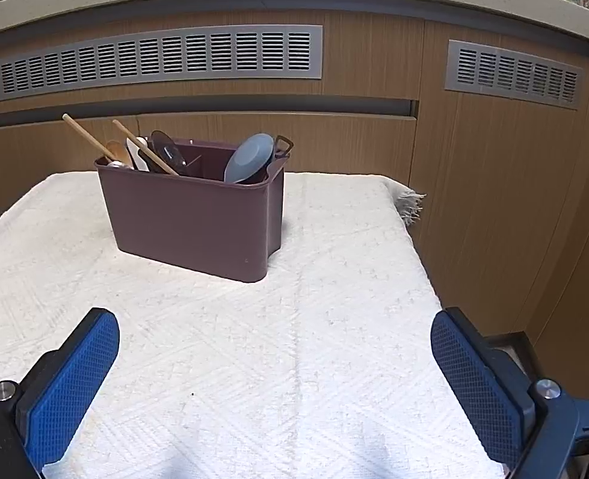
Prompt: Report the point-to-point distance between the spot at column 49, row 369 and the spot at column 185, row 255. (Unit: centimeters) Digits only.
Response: 28.8

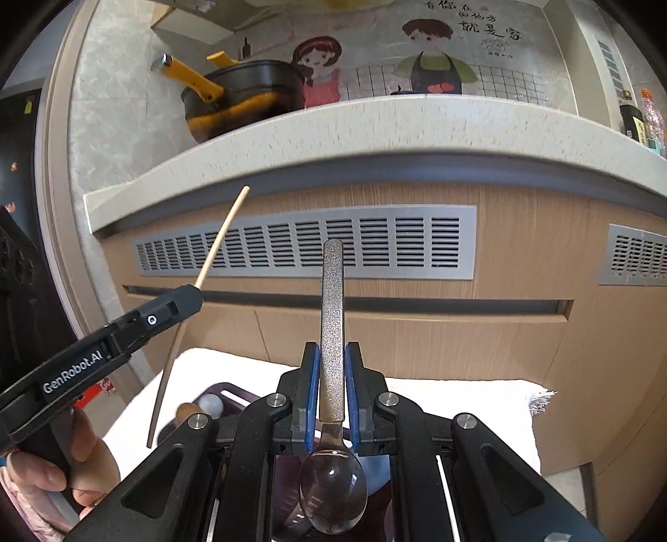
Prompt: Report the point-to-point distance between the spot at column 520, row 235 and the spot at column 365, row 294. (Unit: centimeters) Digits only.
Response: 19.0

